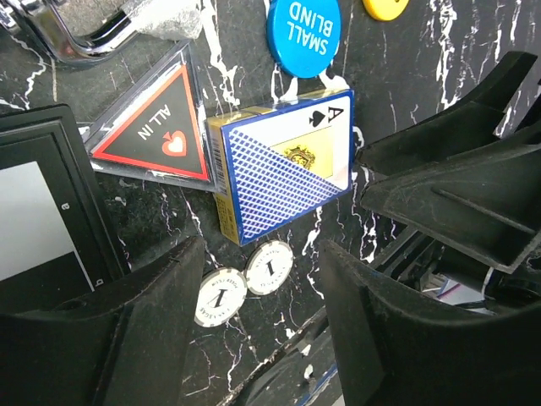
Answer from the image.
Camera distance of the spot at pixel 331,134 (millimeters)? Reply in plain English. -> I'd say 193 millimeters.
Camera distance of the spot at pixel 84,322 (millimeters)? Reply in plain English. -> I'd say 52 millimeters.
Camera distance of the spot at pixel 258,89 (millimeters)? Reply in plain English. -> I'd say 176 millimeters.
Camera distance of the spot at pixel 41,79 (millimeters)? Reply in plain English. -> I'd say 118 millimeters.
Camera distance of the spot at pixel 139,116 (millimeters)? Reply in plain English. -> I'd say 135 millimeters.
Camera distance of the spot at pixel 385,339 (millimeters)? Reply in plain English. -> I'd say 67 millimeters.
